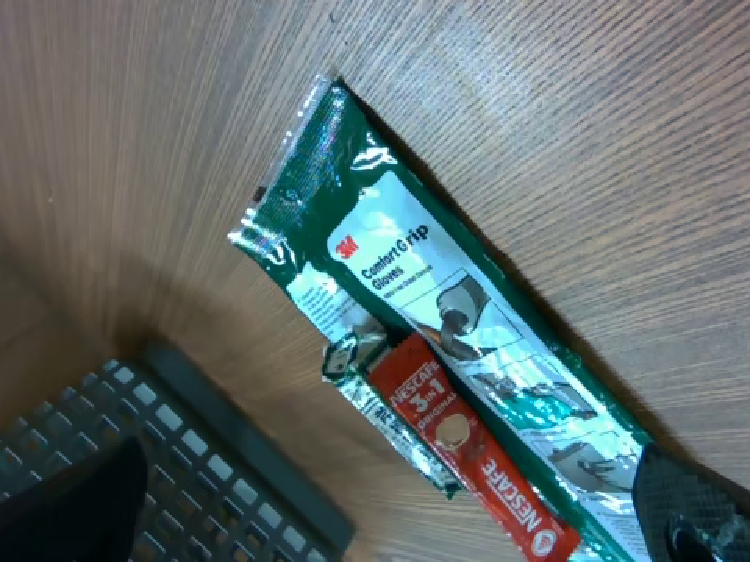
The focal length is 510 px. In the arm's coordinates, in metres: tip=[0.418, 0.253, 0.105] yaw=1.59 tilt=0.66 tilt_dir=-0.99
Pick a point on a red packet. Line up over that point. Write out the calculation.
Red packet: pixel (411, 383)
Going straight down, the gripper lands at: (585, 185)
Gap right in the image ≈ -0.045 m
Gap up in the image ≈ -0.112 m
Image right, in the arm's axes = (cos(yaw), sin(yaw)) = (cos(1.59), sin(1.59)) = (-0.019, 1.000)
Image up, in the arm's axes = (-sin(yaw), cos(yaw)) = (-1.000, -0.019)
Move = gap right × image right + gap up × image up = -0.045 × (-0.019, 1.000) + (-0.112) × (-1.000, -0.019) = (0.113, -0.043) m
New position = tip + move = (0.418, 0.253) + (0.113, -0.043) = (0.531, 0.210) m
Distance to move = √(0.113² + (-0.043)²) = 0.121 m
Lined up to begin with (within 0.02 m)? 0.121 ≥ 0.02, so no
